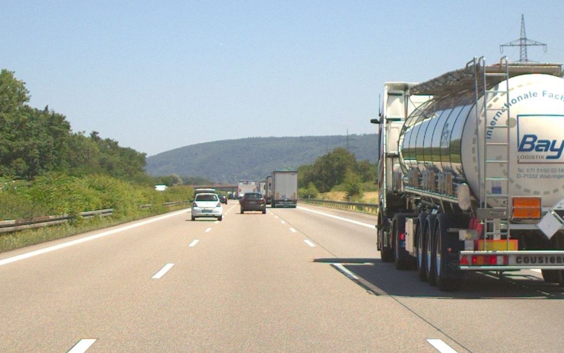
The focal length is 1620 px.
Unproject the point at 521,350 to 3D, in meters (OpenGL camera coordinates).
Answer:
(2.31, -1.68, -15.71)

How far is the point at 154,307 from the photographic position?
21.0m

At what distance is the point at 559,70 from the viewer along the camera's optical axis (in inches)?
894

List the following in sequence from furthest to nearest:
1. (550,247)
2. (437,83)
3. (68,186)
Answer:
1. (68,186)
2. (437,83)
3. (550,247)

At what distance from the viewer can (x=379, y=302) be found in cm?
2237

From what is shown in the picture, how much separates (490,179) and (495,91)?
395 cm

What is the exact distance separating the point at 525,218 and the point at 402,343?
619cm

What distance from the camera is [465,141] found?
2496 cm

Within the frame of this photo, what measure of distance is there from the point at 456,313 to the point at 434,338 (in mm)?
3633

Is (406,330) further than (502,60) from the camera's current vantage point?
No

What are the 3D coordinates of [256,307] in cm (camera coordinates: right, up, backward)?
(-33, -169, -2116)

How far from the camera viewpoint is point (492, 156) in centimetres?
2250

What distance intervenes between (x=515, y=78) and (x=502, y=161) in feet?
11.4

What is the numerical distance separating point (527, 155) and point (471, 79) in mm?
4277

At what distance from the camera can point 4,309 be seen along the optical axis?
2052 cm

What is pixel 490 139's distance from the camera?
73.9 feet

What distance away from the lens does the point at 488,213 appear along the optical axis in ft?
80.4

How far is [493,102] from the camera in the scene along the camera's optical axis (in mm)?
26393

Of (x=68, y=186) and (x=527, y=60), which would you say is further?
(x=68, y=186)

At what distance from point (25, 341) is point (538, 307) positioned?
312 inches

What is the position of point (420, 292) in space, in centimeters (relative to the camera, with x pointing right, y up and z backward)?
(213, -175, -2486)

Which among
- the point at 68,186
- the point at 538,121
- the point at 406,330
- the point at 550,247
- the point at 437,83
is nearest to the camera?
the point at 406,330

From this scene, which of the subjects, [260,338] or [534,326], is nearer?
[260,338]
